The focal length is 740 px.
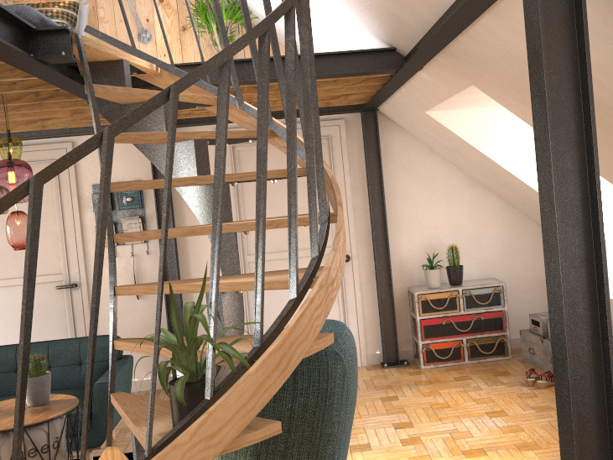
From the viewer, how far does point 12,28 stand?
10.5ft

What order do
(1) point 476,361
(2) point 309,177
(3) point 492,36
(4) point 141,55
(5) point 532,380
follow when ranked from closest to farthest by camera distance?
(2) point 309,177
(3) point 492,36
(4) point 141,55
(5) point 532,380
(1) point 476,361

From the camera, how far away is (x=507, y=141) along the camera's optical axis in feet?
18.5

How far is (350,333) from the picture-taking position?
3897mm

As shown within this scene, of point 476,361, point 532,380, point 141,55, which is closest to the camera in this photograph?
point 141,55

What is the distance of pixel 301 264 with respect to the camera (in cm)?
689

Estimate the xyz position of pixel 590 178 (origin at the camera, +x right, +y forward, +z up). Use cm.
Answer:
(82, 211, 15)

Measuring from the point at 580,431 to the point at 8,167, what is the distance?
3343mm

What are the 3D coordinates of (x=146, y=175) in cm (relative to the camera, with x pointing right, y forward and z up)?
(-145, 682, 49)

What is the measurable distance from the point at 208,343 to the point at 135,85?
7.95 ft

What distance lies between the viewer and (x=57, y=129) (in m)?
6.69

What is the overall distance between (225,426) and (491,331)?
180 inches

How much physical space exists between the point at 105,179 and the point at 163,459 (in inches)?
35.0

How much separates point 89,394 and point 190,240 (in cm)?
456

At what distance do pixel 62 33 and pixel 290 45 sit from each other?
1.14 metres

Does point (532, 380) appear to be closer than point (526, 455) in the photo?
No

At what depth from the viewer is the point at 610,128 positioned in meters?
3.41

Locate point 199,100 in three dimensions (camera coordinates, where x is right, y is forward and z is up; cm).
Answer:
(-58, 405, 70)

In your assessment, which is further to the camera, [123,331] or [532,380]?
[123,331]

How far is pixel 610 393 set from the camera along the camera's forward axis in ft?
6.97

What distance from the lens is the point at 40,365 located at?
14.2 ft

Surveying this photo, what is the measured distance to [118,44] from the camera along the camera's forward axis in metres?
4.33

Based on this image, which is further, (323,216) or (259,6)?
(259,6)
